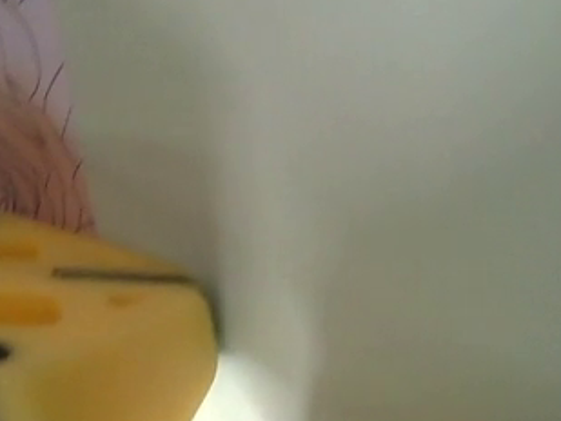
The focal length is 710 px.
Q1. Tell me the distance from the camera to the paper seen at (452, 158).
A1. Close to 3.2 inches.

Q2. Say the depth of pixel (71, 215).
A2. Its depth is about 4.7 inches.

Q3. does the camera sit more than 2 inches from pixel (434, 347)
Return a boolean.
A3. true

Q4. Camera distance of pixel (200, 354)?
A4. About 4.0 inches.

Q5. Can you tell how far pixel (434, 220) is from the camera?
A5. The camera is 3.3 inches from pixel (434, 220).

